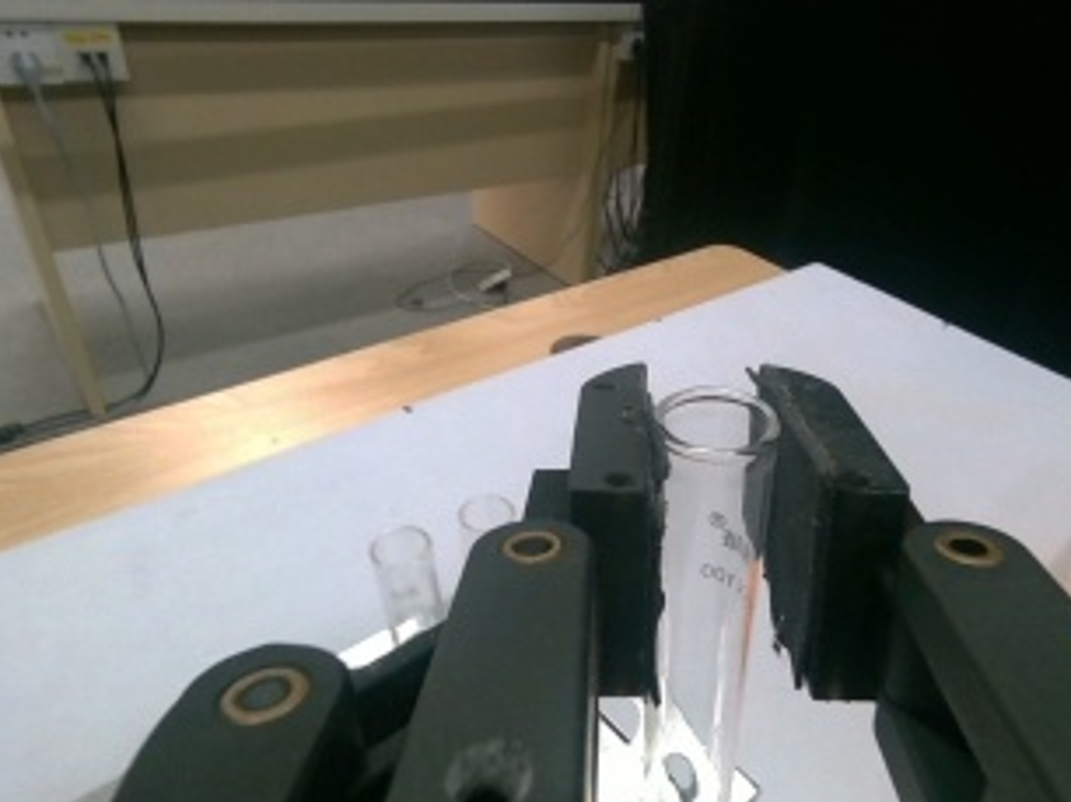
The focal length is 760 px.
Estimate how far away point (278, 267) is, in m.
2.054
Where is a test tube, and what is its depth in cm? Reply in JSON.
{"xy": [400, 555], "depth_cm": 19.2}
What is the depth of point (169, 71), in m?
1.272
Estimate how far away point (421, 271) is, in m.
2.124
